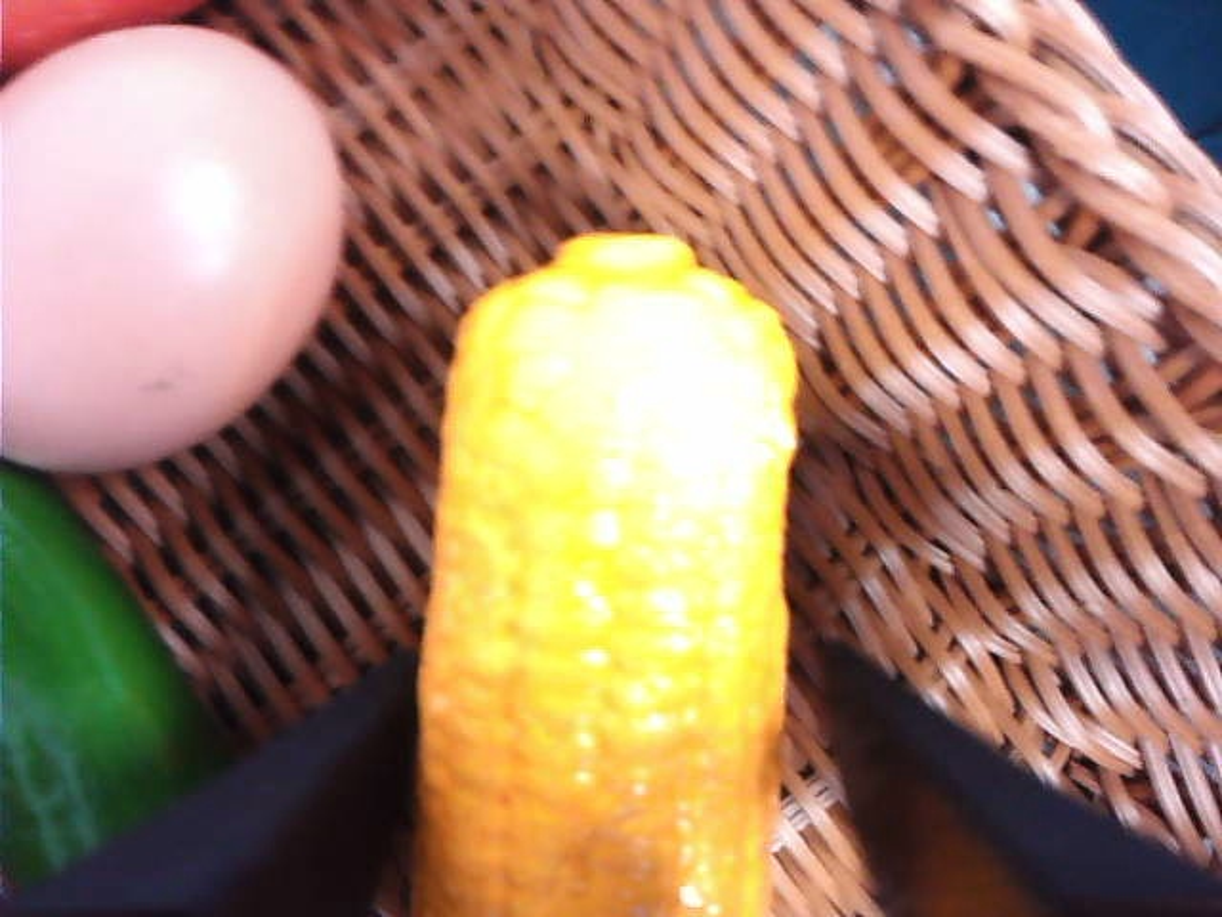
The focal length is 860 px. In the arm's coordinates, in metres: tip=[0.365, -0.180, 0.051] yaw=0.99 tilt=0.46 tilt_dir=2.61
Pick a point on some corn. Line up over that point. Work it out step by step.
Corn: at (604, 654)
Going straight down, the gripper lands at: (632, 667)
Gap right in the picture: about -0.002 m
Gap up in the picture: about 0.007 m
Picture right, in the arm's axes = (cos(yaw), sin(yaw)) = (cos(0.99), sin(0.99)) = (0.549, 0.836)
Picture up, in the arm's axes = (-sin(yaw), cos(yaw)) = (-0.836, 0.549)
Move = gap right * picture right + gap up * picture up = -0.002 * (0.549, 0.836) + 0.007 * (-0.836, 0.549) = (-0.007, 0.002) m
New position = tip + move = (0.365, -0.180) + (-0.007, 0.002) = (0.358, -0.178) m
Length of the move = sqrt((-0.007)^2 + 0.002^2) = 0.007 m
Already lined up (within 0.02 m)? 0.007 < 0.02, so yes
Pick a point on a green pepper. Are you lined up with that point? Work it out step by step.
Green pepper: at (107, 736)
Going straight down, the gripper lands at: (632, 667)
Gap right in the picture: about -0.069 m
Gap up in the picture: about -0.007 m
Picture right, in the arm's axes = (cos(yaw), sin(yaw)) = (cos(0.99), sin(0.99)) = (0.549, 0.836)
Picture up, in the arm's axes = (-sin(yaw), cos(yaw)) = (-0.836, 0.549)
Move = gap right * picture right + gap up * picture up = -0.069 * (0.549, 0.836) + (-0.007) * (-0.836, 0.549) = (-0.032, -0.062) m
New position = tip + move = (0.365, -0.180) + (-0.032, -0.062) = (0.333, -0.242) m
Length of the move = sqrt((-0.032)^2 + (-0.062)^2) = 0.070 m
Lined up (within 0.02 m)? 0.070 >= 0.02, so no
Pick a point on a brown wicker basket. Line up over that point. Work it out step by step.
Brown wicker basket: at (974, 214)
Going straight down, the gripper lands at: (632, 667)
Gap right in the picture: about 0.042 m
Gap up in the picture: about 0.058 m
Picture right, in the arm's axes = (cos(yaw), sin(yaw)) = (cos(0.99), sin(0.99)) = (0.549, 0.836)
Picture up, in the arm's axes = (-sin(yaw), cos(yaw)) = (-0.836, 0.549)
Move = gap right * picture right + gap up * picture up = 0.042 * (0.549, 0.836) + 0.058 * (-0.836, 0.549) = (-0.025, 0.067) m
New position = tip + move = (0.365, -0.180) + (-0.025, 0.067) = (0.340, -0.113) m
Length of the move = sqrt((-0.025)^2 + 0.067^2) = 0.072 m
Already lined up (within 0.02 m)? 0.072 >= 0.02, so no
